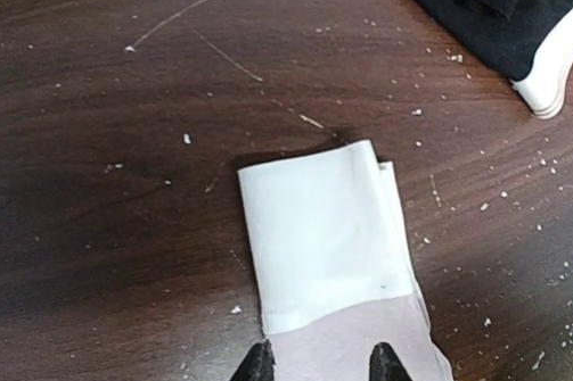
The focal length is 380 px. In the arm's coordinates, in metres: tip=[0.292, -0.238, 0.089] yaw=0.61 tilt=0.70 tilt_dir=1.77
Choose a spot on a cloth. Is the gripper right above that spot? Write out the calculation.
Cloth: pixel (336, 282)
Where the gripper would land: (271, 309)
Error right in the picture ≈ 0.030 m
Error up in the picture ≈ 0.012 m
Picture right, in the arm's axes = (cos(yaw), sin(yaw)) = (cos(0.61), sin(0.61)) = (0.820, 0.573)
Picture up, in the arm's axes = (-sin(yaw), cos(yaw)) = (-0.573, 0.820)
Move = error right × picture right + error up × picture up = 0.030 × (0.820, 0.573) + 0.012 × (-0.573, 0.820) = (0.018, 0.027) m
New position = tip + move = (0.292, -0.238) + (0.018, 0.027) = (0.310, -0.211) m
Distance to move = √(0.018² + 0.027²) = 0.032 m
Lined up (within 0.02 m)? 0.032 ≥ 0.02, so no
